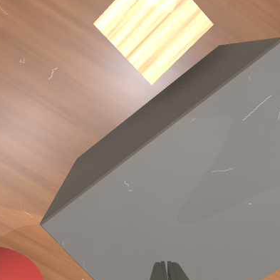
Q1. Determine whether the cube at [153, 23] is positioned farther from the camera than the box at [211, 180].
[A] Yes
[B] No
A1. A

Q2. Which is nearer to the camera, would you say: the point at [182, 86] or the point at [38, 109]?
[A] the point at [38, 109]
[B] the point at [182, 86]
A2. B

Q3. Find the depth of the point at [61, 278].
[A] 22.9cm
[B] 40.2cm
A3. A

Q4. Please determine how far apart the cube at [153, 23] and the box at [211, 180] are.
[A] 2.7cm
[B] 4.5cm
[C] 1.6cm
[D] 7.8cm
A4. D

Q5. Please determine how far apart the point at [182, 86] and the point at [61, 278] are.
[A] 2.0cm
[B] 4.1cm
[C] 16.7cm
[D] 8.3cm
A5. C

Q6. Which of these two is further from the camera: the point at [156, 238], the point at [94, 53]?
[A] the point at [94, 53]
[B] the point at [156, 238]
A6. A

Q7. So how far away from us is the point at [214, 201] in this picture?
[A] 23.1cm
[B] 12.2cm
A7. B

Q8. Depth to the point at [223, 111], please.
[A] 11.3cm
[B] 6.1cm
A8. A

